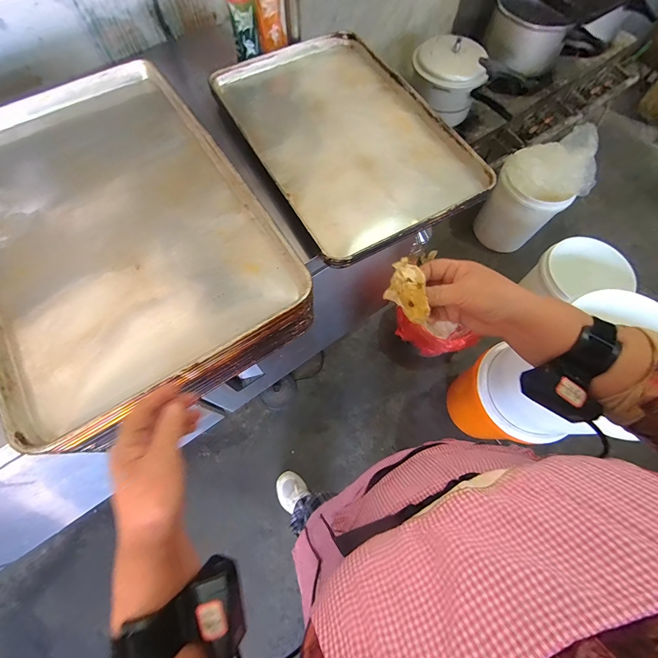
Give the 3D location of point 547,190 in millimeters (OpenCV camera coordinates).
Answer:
(837, -533, 1244)

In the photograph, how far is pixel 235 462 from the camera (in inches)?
48.88

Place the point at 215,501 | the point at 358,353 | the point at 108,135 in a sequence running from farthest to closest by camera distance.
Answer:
the point at 358,353
the point at 215,501
the point at 108,135

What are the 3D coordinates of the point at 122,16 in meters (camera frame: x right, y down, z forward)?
(-0.513, -0.776, 0.806)

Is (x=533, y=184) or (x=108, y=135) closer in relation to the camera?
(x=108, y=135)

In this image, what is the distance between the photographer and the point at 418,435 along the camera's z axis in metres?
1.297

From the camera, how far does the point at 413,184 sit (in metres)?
0.700

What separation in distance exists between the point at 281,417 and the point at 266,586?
0.547m

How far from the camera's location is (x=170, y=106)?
610 mm

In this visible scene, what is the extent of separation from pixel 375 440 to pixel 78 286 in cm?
110.0

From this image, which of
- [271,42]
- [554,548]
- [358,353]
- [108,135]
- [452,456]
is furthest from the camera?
[358,353]

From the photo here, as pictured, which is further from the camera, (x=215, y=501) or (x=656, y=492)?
(x=215, y=501)

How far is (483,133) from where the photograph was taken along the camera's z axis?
1404 mm

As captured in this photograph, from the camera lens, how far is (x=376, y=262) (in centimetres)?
136.4

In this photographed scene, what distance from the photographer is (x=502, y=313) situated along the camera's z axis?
1.067 ft

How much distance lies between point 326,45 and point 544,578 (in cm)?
108.8

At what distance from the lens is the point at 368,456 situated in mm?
1257

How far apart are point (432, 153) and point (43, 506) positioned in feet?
5.209

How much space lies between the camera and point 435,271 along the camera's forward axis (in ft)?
1.212

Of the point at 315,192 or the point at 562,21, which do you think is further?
the point at 562,21

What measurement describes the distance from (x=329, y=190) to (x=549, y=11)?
4.456 ft

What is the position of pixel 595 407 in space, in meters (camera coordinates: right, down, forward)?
(0.258, 0.076, 0.314)

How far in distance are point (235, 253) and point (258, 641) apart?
1.196 meters
